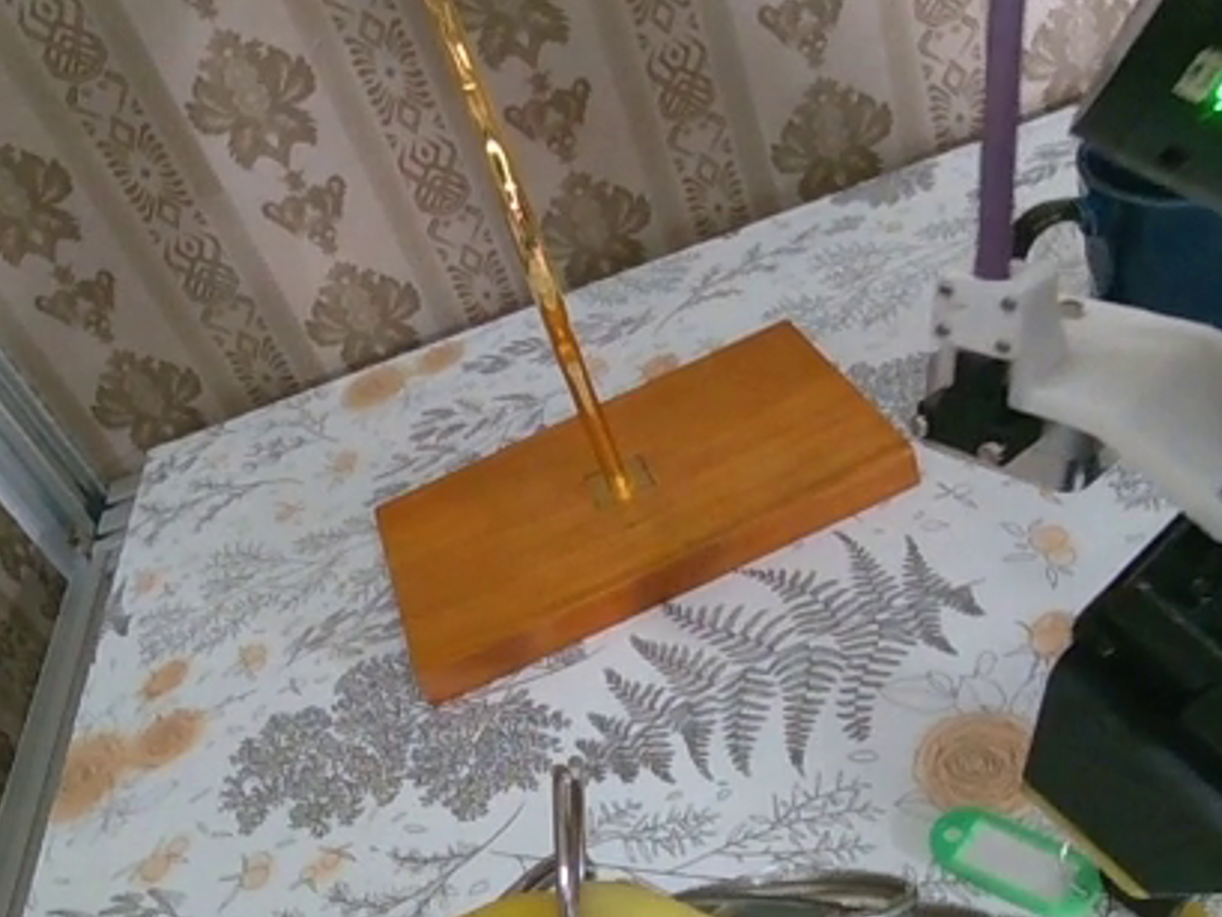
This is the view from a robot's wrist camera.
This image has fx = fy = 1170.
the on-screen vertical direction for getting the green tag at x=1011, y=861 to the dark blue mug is up
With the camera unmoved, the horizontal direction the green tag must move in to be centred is left.
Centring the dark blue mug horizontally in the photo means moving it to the left.
